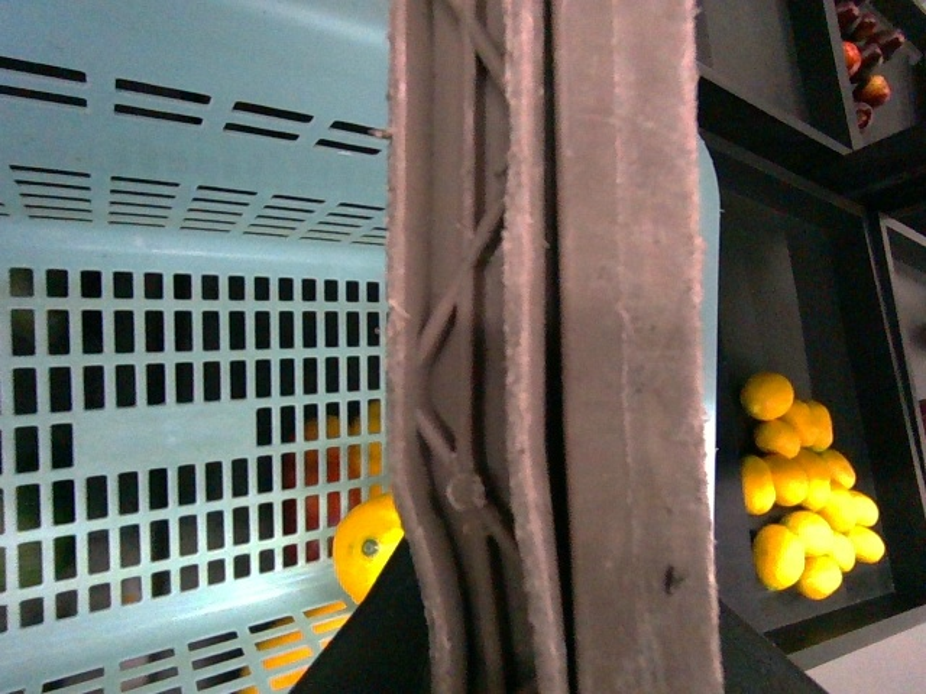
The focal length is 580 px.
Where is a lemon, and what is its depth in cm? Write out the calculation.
Location: (783, 564)
Edge pixels: (779, 525), (779, 589)
Size in the image = 589 − 525 = 64 px
Physical size ≈ 8.2 cm
Depth = focal length × physical size / size in the image = 580 × 8.2 / 64 = 74.3 cm
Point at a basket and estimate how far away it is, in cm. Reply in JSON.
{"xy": [194, 162], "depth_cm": 19.1}
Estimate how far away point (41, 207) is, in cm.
23.8
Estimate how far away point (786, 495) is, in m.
0.798
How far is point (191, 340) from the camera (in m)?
0.297
